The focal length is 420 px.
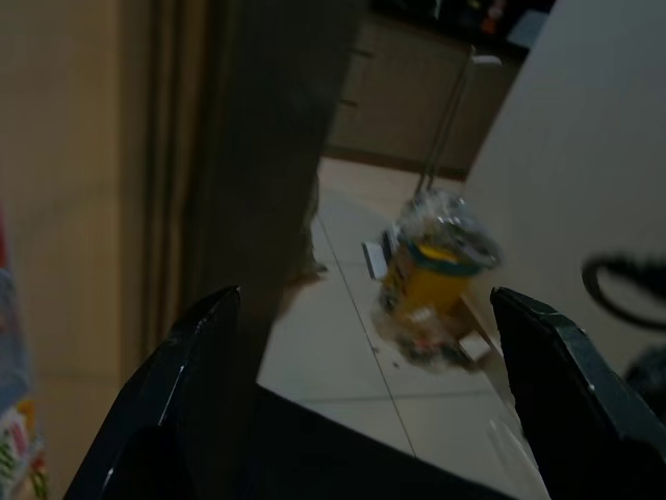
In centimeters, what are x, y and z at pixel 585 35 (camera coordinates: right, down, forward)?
(52.9, -45.6, 87.0)

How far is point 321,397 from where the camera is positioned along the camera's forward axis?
925mm

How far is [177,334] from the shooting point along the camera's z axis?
0.08m

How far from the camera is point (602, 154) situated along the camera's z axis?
0.83 m

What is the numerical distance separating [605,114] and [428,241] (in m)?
0.46

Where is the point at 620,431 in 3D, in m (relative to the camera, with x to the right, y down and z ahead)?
(0.043, 0.028, 0.063)

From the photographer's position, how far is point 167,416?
0.07 m

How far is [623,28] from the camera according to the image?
2.683 feet

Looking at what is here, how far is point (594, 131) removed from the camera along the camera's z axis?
84.1 cm

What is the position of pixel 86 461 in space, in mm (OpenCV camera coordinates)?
(-37, 32, 61)

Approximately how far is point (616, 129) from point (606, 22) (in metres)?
0.23

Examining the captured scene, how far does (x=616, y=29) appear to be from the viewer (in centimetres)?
82.7

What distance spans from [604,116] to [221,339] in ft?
3.20

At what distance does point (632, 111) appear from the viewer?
80.0cm

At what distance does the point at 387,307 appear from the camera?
3.955 ft
